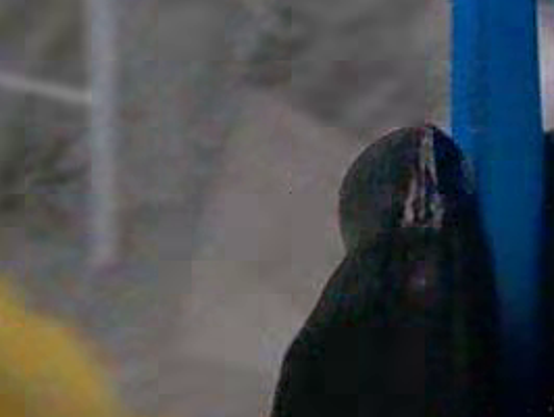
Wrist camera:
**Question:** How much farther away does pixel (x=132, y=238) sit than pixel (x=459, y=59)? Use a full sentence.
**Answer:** The depth of pixel (x=132, y=238) minus the depth of pixel (x=459, y=59) comes out to 34.4 inches.

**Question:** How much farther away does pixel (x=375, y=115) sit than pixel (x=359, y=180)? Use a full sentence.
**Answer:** The depth of pixel (x=375, y=115) minus the depth of pixel (x=359, y=180) comes out to 35.6 inches.

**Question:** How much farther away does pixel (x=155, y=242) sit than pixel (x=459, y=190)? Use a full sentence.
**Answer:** The depth of pixel (x=155, y=242) minus the depth of pixel (x=459, y=190) comes out to 34.3 inches.

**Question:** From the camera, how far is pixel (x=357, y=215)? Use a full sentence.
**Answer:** Seen from the camera, pixel (x=357, y=215) lies at a depth of 3.3 inches.

